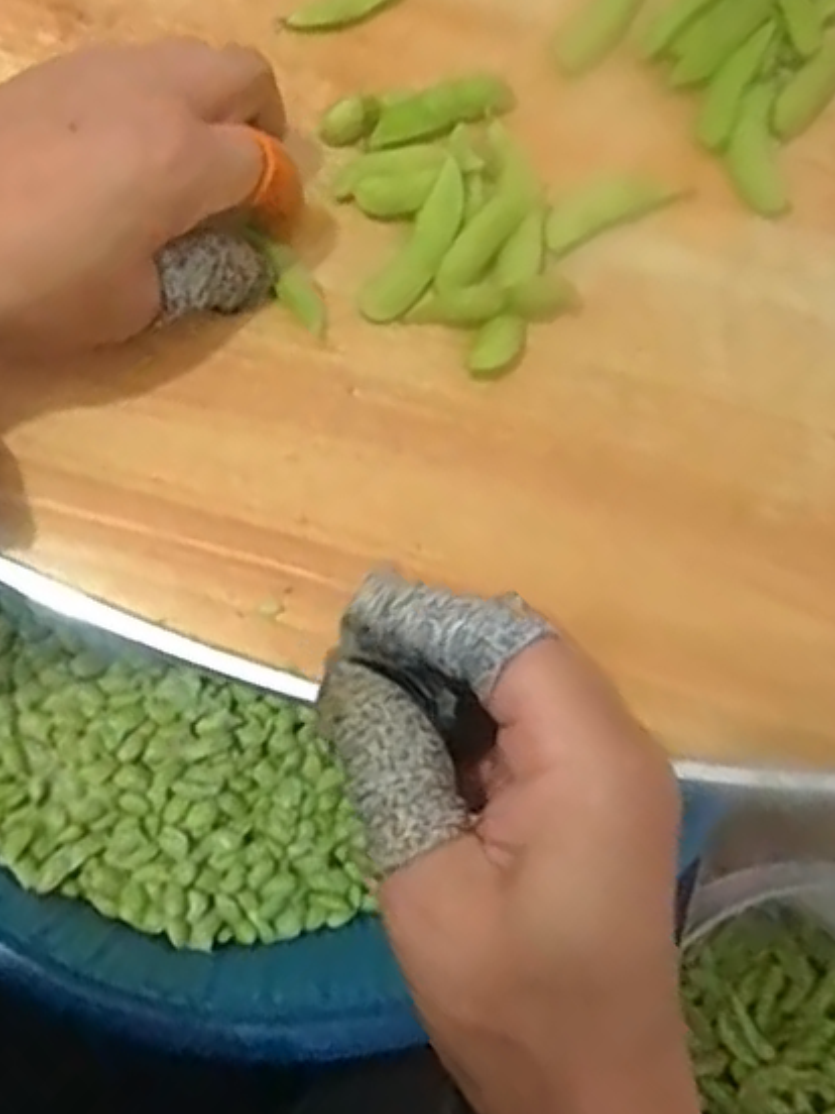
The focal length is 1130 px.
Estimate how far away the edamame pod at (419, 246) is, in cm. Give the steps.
Edge pixels: (462, 172), (370, 320)
True size ≈ 5.3 cm
Size in pixels = sqrt((462 - 370)^2 + (320 - 172)^2) = 174 px
Depth = focal length * true size / size in pixels = 1130 * 5.3 / 174 = 34.4 cm
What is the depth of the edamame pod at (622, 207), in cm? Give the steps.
Edge pixels: (551, 254), (681, 192)
True size ≈ 4.5 cm
Size in pixels = sqrt((681 - 551)^2 + (254 - 192)^2) = 144 px
Depth = focal length * true size / size in pixels = 1130 * 4.5 / 144 = 35.3 cm
